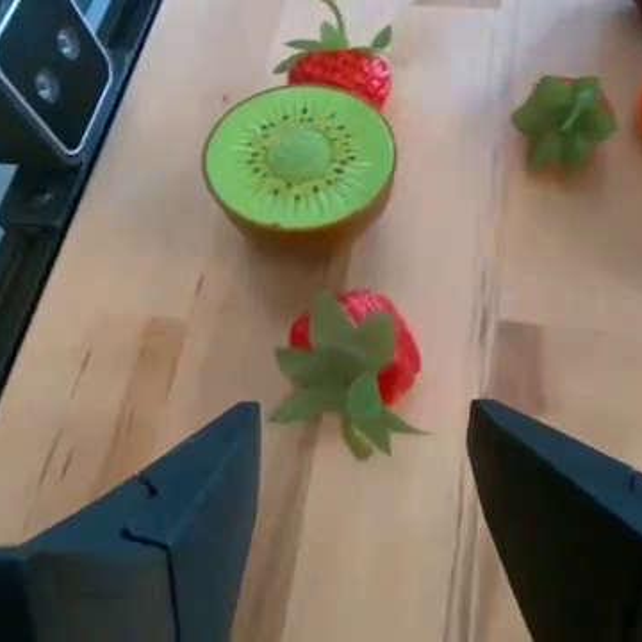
(1) how far is the strawberry at [350, 357] away from the gripper tips
(in inches) Number only.
Solution: 1.0
